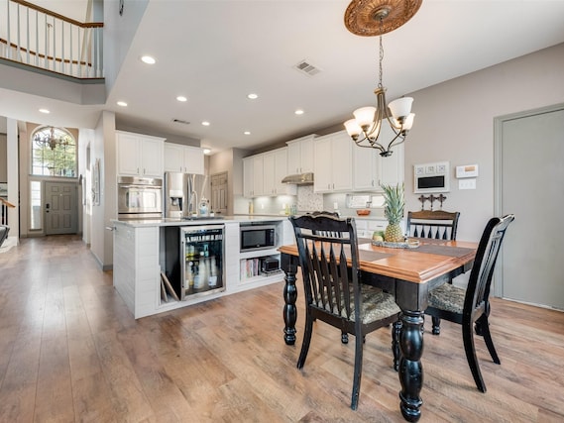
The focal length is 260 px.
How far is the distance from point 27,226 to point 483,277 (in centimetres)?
1166

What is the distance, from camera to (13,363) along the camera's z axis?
163 cm

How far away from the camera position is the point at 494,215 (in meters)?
3.01

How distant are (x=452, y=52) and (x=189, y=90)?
303cm

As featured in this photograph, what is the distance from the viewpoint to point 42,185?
28.0 feet

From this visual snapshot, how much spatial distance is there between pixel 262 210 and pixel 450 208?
14.3 feet

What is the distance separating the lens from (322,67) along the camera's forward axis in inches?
113

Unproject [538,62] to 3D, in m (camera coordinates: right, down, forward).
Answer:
(2.61, -1.52, 2.77)

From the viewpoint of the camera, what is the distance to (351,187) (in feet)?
14.4

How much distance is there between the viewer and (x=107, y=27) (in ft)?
11.8

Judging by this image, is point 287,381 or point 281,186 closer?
point 287,381

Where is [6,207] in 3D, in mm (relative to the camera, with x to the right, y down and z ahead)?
(-7168, -102, 6308)

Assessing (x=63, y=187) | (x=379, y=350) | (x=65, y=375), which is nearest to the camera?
(x=65, y=375)

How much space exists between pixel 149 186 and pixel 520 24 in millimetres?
5202

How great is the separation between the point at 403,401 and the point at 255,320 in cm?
137

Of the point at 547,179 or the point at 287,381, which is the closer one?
the point at 287,381

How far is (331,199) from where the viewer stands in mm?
5154

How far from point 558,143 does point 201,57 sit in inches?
144

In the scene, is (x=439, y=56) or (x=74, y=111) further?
(x=74, y=111)

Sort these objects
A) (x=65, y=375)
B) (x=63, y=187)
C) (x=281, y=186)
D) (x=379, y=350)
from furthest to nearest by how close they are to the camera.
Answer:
1. (x=63, y=187)
2. (x=281, y=186)
3. (x=379, y=350)
4. (x=65, y=375)

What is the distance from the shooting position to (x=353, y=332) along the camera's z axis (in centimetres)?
139

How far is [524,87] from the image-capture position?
9.31 ft

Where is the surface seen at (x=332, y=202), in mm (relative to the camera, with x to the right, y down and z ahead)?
(982, -176, 5135)
